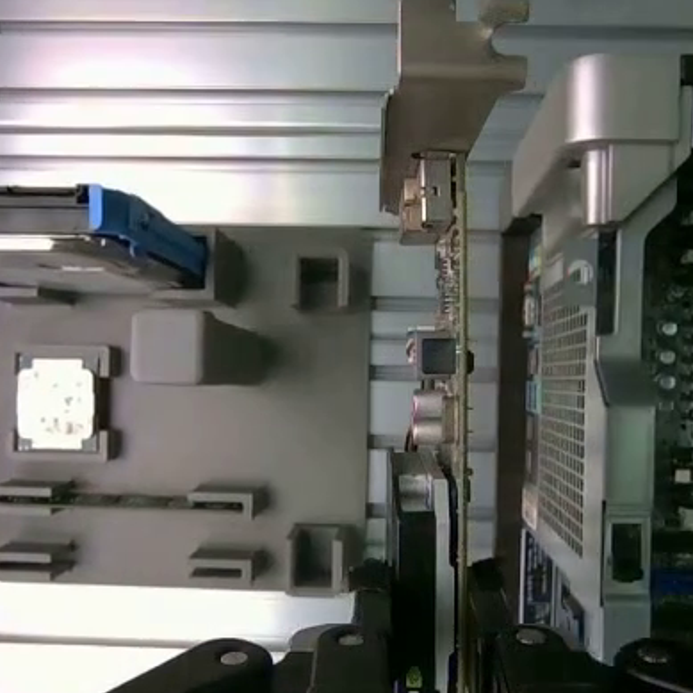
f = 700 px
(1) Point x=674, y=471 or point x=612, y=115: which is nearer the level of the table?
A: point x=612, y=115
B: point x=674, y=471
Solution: B
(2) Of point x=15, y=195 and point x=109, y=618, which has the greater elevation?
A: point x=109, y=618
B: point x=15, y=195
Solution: B
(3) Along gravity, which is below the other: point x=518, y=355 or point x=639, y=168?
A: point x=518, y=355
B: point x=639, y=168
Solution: A
